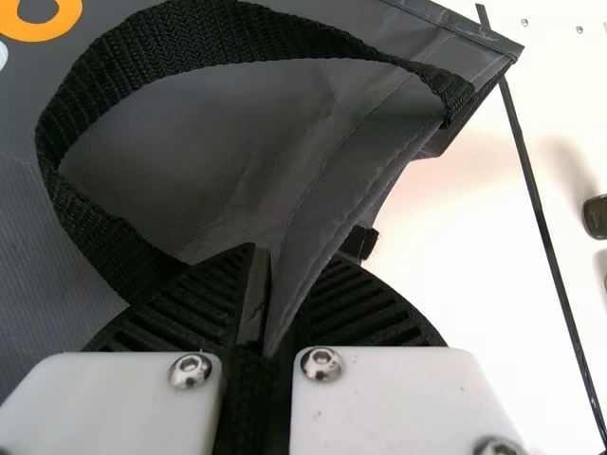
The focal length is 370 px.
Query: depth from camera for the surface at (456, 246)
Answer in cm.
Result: ~40.9 centimetres
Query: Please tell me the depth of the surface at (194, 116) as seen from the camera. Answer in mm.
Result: ~237 millimetres
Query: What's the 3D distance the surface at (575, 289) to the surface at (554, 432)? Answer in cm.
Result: ~17.3 centimetres
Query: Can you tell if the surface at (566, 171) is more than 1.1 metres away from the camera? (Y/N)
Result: N
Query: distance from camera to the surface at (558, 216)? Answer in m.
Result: ~0.484 metres
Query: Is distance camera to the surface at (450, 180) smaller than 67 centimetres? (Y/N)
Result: Y
